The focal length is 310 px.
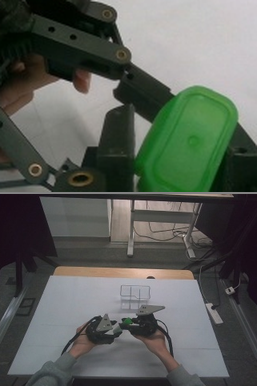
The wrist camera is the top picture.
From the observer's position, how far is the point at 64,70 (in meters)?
0.182

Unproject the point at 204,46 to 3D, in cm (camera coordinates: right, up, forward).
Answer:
(7.7, 5.0, 31.4)

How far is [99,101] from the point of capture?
0.288 meters

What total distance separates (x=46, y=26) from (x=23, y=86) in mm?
51

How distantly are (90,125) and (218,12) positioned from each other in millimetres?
201

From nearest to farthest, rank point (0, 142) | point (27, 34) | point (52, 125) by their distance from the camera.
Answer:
point (0, 142)
point (27, 34)
point (52, 125)

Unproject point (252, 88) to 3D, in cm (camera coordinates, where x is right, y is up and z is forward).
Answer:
(10.4, 0.6, 25.8)

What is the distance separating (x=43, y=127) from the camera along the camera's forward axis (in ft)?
0.914

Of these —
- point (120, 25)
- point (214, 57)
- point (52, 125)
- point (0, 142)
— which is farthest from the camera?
point (120, 25)

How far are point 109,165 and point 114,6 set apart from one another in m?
0.362

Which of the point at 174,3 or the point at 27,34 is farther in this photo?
the point at 174,3

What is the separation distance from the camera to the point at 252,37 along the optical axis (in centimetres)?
30.7

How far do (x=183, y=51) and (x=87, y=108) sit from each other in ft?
0.369

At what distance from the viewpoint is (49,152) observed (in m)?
0.255

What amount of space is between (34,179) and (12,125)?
0.024 metres

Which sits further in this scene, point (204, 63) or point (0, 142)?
point (204, 63)

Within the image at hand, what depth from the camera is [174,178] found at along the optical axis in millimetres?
72

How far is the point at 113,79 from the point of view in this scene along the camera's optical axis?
0.507 ft

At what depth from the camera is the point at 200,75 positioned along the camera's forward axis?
0.284 metres

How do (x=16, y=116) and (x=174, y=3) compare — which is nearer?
(x=16, y=116)

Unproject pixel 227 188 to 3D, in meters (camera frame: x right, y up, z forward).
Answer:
(0.025, -0.024, 0.077)

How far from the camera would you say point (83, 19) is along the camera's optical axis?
6.26 inches
